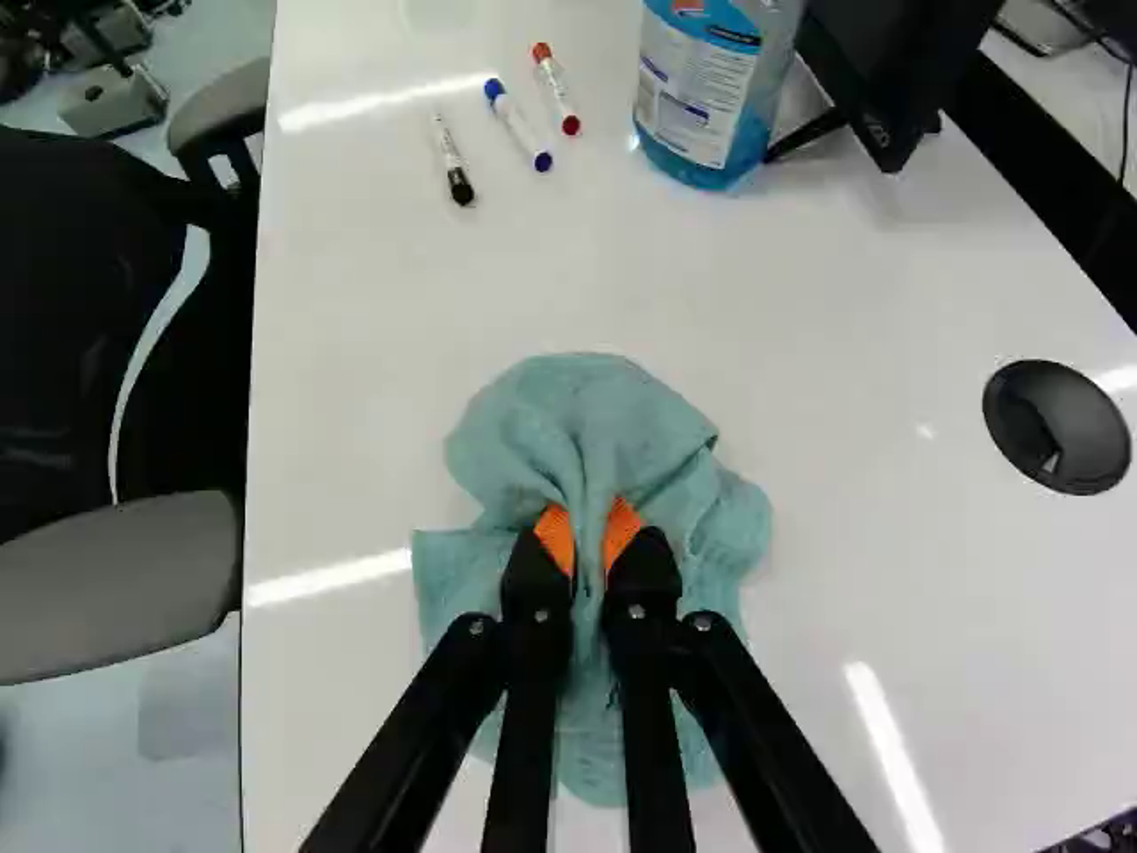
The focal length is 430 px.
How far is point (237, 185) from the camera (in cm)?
59.3
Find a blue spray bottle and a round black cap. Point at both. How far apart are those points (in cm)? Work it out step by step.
Blue spray bottle: pixel (707, 89), depth ~ 27.6 cm
Round black cap: pixel (1056, 427), depth ~ 25.2 cm
Gap in the image plane ~ 30.4 cm
Depth gap = 27.6 - 25.2 = 2.4 cm
Straight-line distance = sqrt(gap in the image plane**2 + depth gap**2) = sqrt(30.4**2 + 2.4**2) = 30.5 cm
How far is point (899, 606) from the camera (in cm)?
22.4
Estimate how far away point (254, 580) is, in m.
0.249
